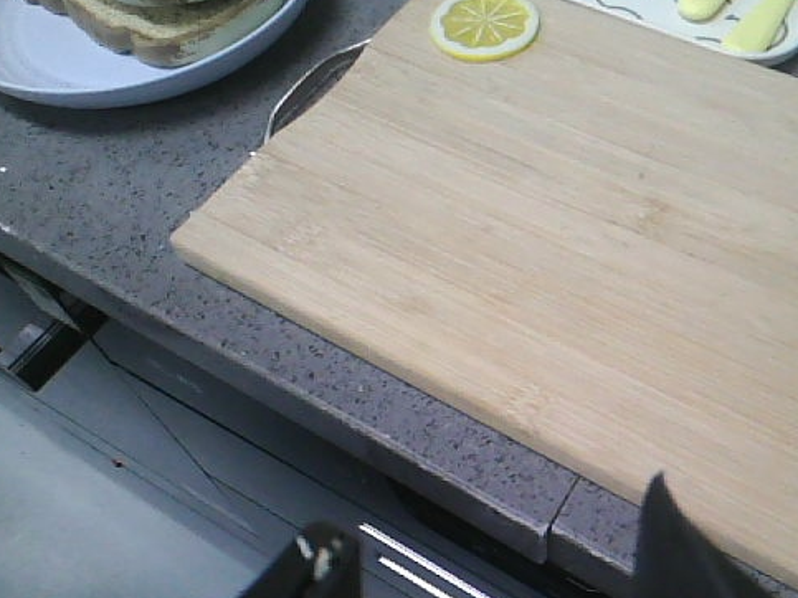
Do your fingertips sit right of the wooden cutting board at x=658, y=255? Return a boolean.

False

Seen from the wrist camera, is moving the bread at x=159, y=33 toward the wooden cutting board at x=658, y=255 a move to the right or to the left?

Right

Is the bread down or up from the wooden cutting board at x=658, y=255, going by the image?

Up

i'm wondering: would 10cm forward take the fingertips past the wooden cutting board at x=658, y=255? Return a boolean.

False

